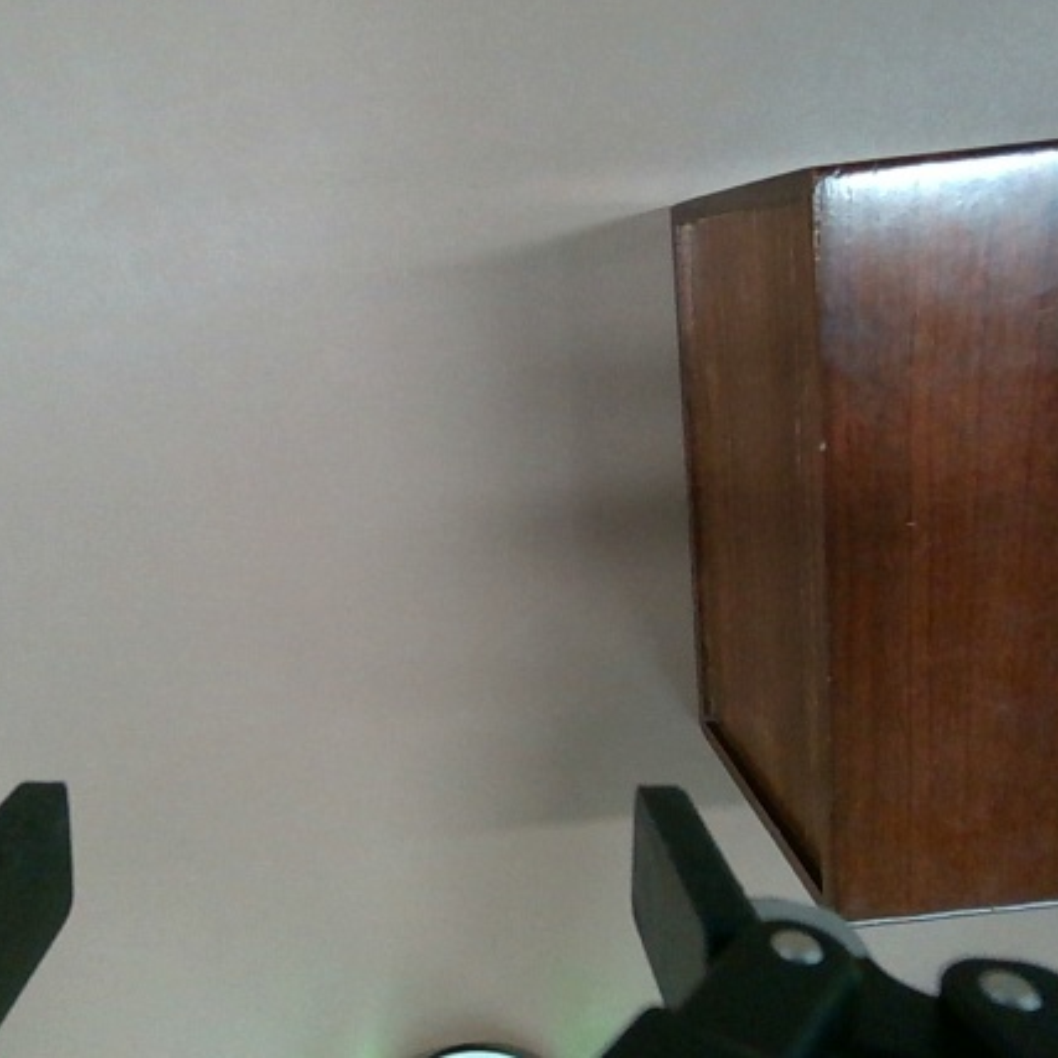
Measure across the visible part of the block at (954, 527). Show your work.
Actual size ≈ 33.7 cm
Edges: (932, 156), (978, 905)
Size in the image = √((978 − 932)² + (905 − 156)²) = 750 px
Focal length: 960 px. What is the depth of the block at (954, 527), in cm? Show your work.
Depth = focal length × actual size / size in the image = 960 × 33.7 / 750 = 43.1 cm
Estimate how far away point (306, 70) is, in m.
0.57
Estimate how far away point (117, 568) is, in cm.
63.4
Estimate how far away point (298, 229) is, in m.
0.59
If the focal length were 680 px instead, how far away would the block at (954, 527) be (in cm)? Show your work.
Depth = focal length × actual size / size in the image = 680 × 33.7 / 750 = 30.6 cm
